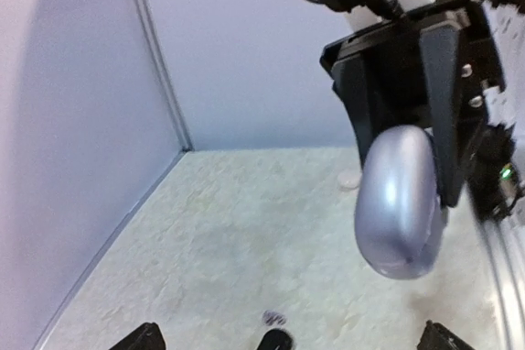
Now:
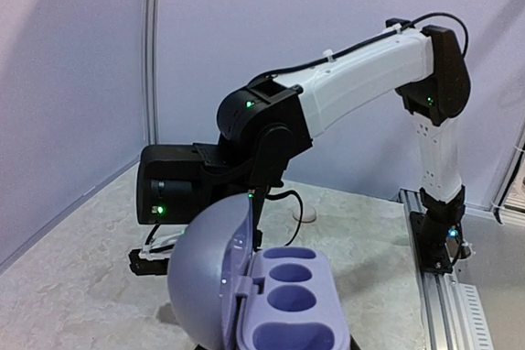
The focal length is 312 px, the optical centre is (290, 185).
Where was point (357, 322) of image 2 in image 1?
[420, 288]
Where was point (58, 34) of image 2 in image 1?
[57, 71]
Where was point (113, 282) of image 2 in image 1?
[170, 294]
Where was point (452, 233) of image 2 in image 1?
[505, 173]
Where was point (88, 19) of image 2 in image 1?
[83, 46]
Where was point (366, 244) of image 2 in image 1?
hidden
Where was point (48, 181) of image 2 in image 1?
[90, 210]
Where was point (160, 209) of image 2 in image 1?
moved
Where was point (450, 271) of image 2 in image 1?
[510, 214]
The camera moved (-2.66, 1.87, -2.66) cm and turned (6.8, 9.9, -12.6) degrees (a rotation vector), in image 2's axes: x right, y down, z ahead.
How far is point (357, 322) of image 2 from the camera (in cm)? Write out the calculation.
Same point in image 1: (420, 288)
Lens distortion: too large to triangulate
Depth by eye ~ 42.8 cm
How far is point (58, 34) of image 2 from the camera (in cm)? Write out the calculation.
Same point in image 1: (57, 71)
Lens distortion: too large to triangulate
Depth by eye ~ 44.0 cm
